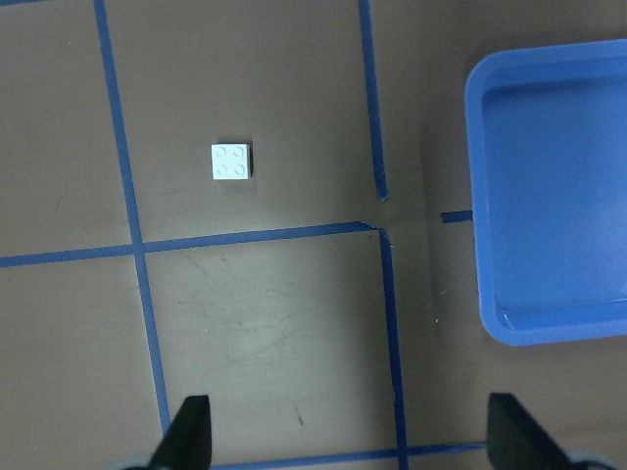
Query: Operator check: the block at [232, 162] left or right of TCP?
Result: Left.
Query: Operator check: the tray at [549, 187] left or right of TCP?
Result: Right.
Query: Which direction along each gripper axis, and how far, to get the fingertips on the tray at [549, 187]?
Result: Right 22 centimetres, up 8 centimetres and forward 30 centimetres.
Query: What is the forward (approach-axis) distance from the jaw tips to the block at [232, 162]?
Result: About 31 centimetres.
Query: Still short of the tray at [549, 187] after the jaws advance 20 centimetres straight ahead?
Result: Yes.
